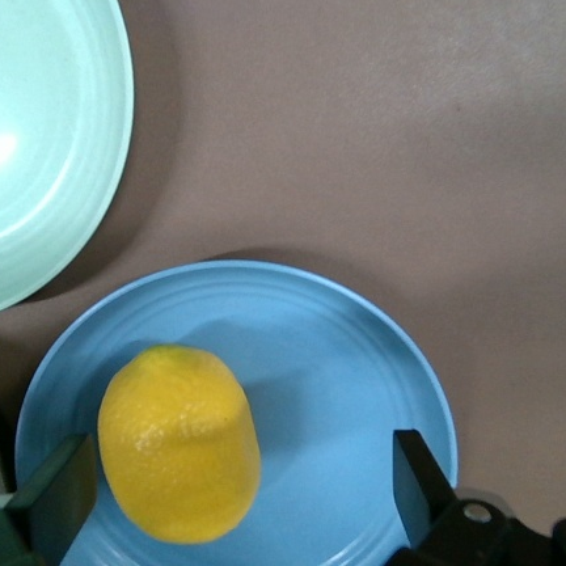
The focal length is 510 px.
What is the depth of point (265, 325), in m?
0.23
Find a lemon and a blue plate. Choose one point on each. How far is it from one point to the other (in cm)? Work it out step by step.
Lemon: pixel (180, 455), depth ≈ 18.1 cm
Blue plate: pixel (332, 375), depth ≈ 23.2 cm
Difference across the image ≈ 6.2 cm
Depth difference = 23.2 - 18.1 = 5.1 cm
Straight-line distance = √(difference across the image² + depth difference²) = √(6.2² + 5.1²) = 8.0 cm
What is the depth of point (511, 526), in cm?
10.1
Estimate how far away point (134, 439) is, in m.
0.18
